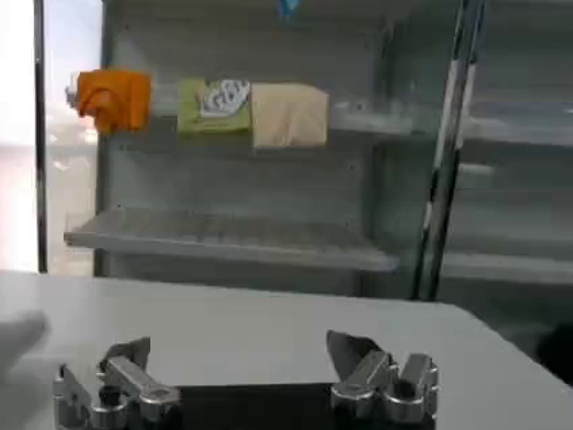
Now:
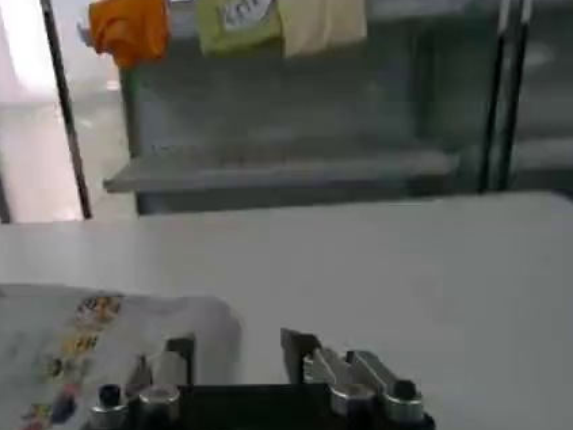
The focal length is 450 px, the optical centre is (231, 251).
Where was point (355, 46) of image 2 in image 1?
[315, 148]
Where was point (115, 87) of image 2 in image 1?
[93, 140]
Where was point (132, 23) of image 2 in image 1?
[116, 96]
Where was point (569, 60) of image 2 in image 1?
[497, 186]
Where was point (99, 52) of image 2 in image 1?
[81, 115]
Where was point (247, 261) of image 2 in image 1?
[188, 337]
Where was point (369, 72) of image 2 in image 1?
[327, 169]
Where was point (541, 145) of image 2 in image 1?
[468, 257]
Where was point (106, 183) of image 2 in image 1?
[67, 236]
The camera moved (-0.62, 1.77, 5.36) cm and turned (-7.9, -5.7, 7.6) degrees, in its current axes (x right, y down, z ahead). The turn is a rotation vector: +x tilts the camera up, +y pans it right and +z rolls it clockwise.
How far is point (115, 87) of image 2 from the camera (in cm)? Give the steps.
Match in image 1: (93, 140)
Lens distortion: small
With the camera's turn undone = (93, 140) rotated by (7.9, 5.7, -7.6) degrees = (118, 93)
Parallax in y = 93 - 87 = 6 px, too small to triangulate
Estimated depth ~ 146.7 cm
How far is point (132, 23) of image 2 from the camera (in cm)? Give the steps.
Match in image 1: (116, 96)
Lens distortion: small
With the camera's turn undone = (116, 96) rotated by (7.9, 5.7, -7.6) degrees = (133, 42)
Parallax in y = 42 - 23 = 19 px
Pixels from centre = 42 - 251 = -209 px
Depth = (focal length * move down - pixels from centre * move ahead) / parallax = (450 * 1.77 - (-209) * 5.36) / 19 = (796.5 - (-1120.24)) / 19 = 1916.74 / 19 = 100.9 cm
